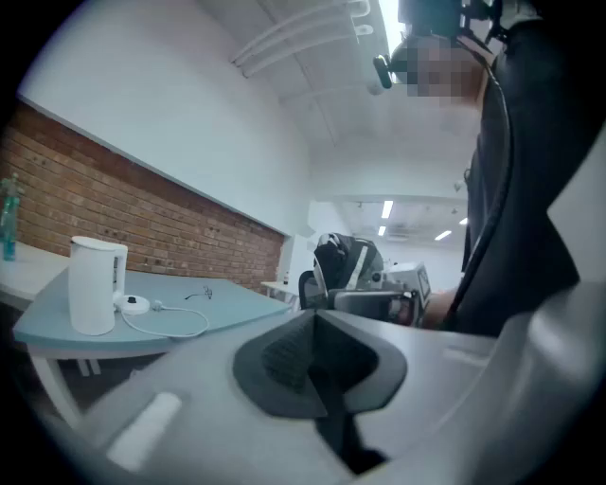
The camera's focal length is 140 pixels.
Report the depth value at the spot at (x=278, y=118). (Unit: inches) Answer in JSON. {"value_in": 61.0}
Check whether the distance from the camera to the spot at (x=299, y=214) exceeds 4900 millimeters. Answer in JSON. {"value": false}
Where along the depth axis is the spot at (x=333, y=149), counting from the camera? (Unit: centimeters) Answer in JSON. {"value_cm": 227.0}
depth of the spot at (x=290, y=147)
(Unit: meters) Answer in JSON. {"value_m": 1.855}
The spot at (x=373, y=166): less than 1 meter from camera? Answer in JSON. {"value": false}
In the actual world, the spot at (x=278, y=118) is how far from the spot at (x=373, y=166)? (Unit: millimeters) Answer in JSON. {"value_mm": 1520}
